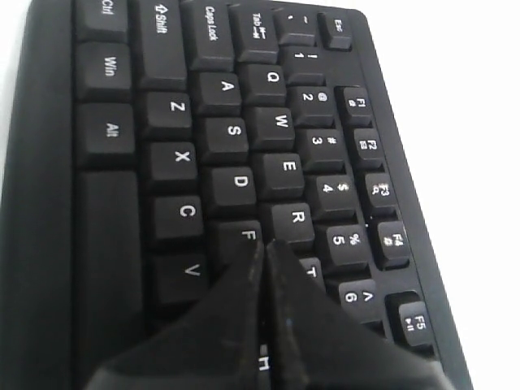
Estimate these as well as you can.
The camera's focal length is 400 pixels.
fingertips to the keyboard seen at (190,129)	left by 2.5 centimetres, then up by 4.2 centimetres, then forward by 3.3 centimetres
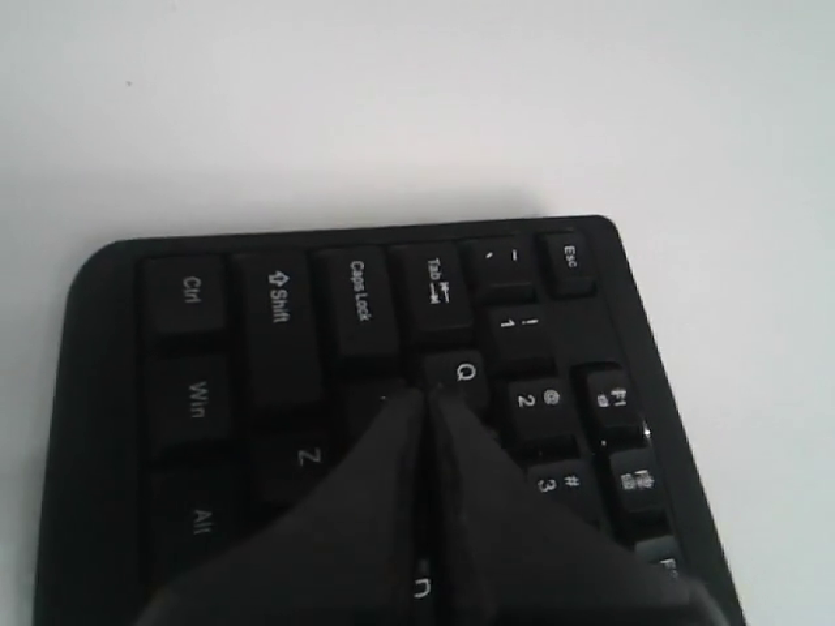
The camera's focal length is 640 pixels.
fingertips to the keyboard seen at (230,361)	left by 4.1 centimetres, then up by 1.0 centimetres, then forward by 2.3 centimetres
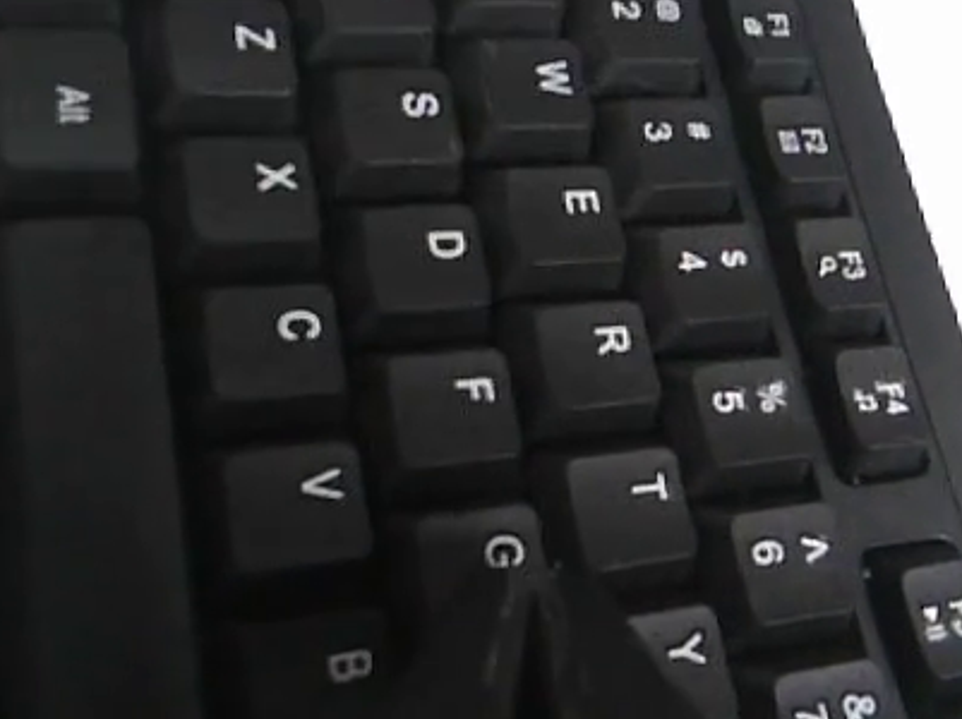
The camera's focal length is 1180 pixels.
fingertips to the keyboard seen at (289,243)	left by 2.7 centimetres, then up by 4.2 centimetres, then forward by 3.0 centimetres
